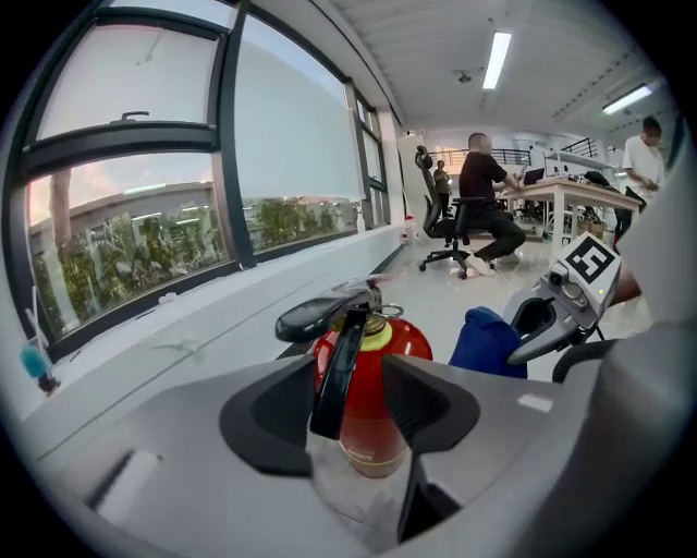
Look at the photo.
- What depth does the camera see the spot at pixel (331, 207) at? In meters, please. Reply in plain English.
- Somewhere near 1.42 meters.
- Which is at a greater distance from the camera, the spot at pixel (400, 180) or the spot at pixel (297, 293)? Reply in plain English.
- The spot at pixel (400, 180) lies farther out.
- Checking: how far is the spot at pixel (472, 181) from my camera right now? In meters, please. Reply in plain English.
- Maybe 1.03 meters.
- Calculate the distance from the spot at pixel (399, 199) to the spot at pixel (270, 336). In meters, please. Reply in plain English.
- Just about 2.81 meters.
